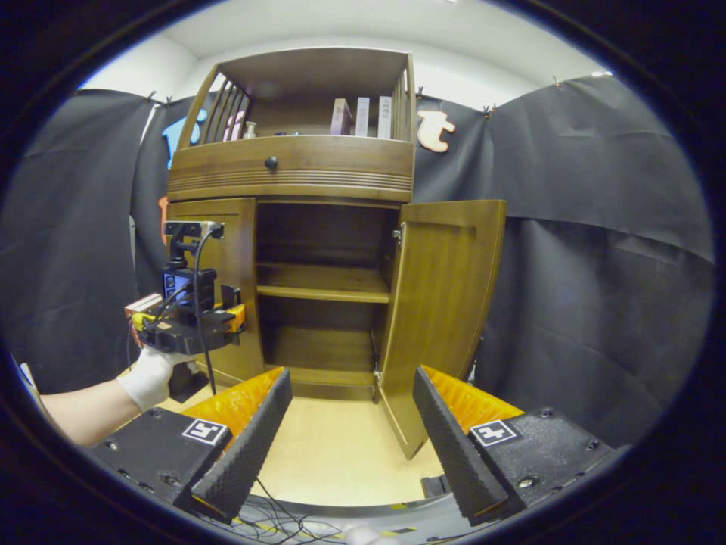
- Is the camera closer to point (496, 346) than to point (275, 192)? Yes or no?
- No
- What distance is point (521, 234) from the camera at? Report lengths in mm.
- 855 mm
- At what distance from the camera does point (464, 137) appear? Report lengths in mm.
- 987 mm
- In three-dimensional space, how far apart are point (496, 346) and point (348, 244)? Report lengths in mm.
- 869 mm
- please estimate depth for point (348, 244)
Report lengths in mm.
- 781 mm
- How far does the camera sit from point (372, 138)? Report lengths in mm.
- 413 mm
